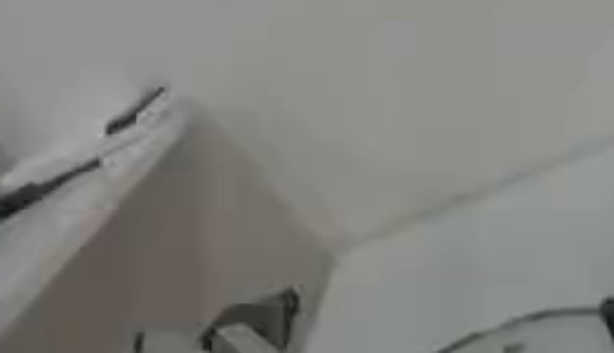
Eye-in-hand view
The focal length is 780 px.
Measure the spot at pixel (x=389, y=281) to the spot at pixel (x=488, y=250), straight line. Answer in centimeters. Roughly is fine. Answer in a sentence.

It's about 10cm.

From the camera, how far is the spot at pixel (x=132, y=64) in centimeters? Roughly is fine. Answer in a sentence.

It's about 78cm away.

Compare the spot at pixel (x=104, y=255) with the spot at pixel (x=389, y=281): which one is closer to the camera? Answer in a sentence.

The spot at pixel (x=389, y=281) is in front.

please estimate depth for the spot at pixel (x=292, y=109)
Answer in centimeters. Roughly is fine. Answer in a sentence.

It's 76cm away.

Tell me the distance from the viewpoint to the spot at pixel (x=285, y=274). Answer in centimeters. Roughly is fine. Tell me briefly.

Close to 83cm.

Compute the norm of the vector from the spot at pixel (x=132, y=64) to the spot at pixel (x=104, y=255). Answer in centimeters. Roughly is fine. Tell me briefly.

About 22cm.

